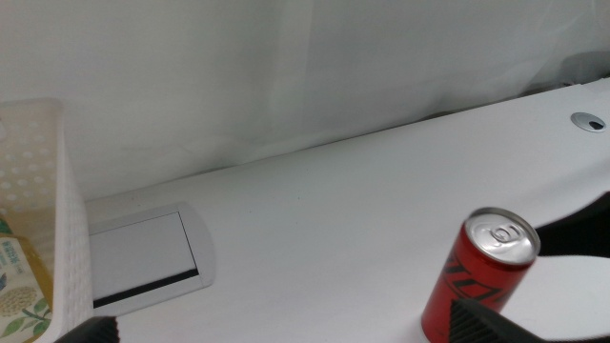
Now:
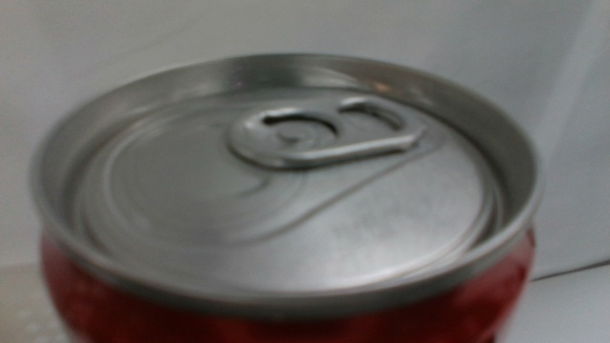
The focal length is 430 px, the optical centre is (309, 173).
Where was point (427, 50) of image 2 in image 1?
out of view
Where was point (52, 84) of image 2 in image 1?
out of view
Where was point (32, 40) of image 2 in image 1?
out of view
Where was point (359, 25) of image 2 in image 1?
out of view
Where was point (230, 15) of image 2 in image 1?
out of view
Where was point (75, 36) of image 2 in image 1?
out of view
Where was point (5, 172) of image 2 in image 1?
out of view
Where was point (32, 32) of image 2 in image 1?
out of view
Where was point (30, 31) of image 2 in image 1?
out of view
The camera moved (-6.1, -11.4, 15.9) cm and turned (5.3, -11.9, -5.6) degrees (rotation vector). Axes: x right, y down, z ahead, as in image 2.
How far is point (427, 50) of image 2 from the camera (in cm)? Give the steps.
Same point in image 1: out of view, so can't triangulate
Depth by eye: about 23.0 cm
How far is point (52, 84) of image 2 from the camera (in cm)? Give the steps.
Same point in image 1: out of view, so can't triangulate
Depth by eye: about 20.9 cm
